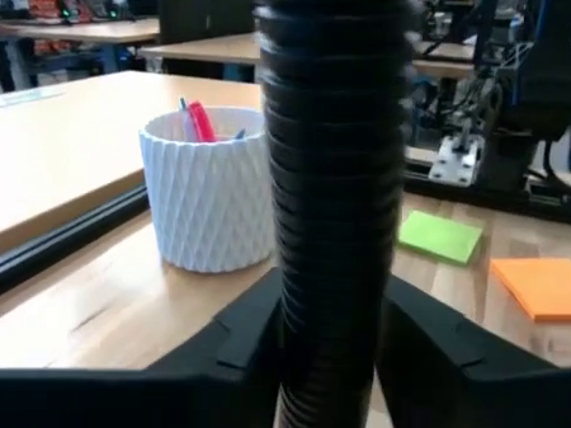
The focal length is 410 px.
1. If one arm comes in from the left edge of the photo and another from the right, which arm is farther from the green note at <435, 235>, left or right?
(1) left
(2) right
1
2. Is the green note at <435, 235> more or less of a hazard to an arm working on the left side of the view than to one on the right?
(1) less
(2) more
1
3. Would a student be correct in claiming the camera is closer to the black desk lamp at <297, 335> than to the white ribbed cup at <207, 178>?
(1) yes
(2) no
1
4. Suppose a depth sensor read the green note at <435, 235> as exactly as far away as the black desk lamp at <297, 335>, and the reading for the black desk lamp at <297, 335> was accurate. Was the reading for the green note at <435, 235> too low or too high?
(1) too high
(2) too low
2
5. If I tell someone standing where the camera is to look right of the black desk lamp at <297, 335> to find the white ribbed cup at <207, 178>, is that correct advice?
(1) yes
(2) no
2
